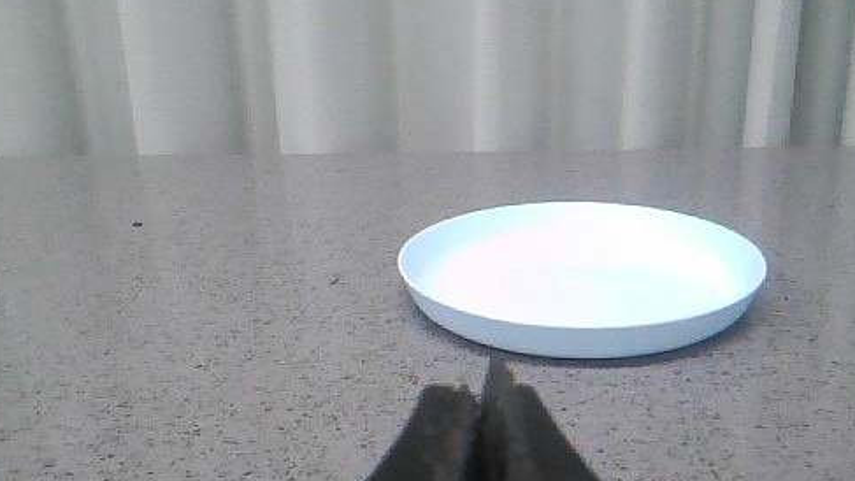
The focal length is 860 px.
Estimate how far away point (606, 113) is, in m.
0.77
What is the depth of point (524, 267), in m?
0.48
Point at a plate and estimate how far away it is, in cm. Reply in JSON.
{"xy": [545, 279], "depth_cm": 46.7}
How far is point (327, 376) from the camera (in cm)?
36.5
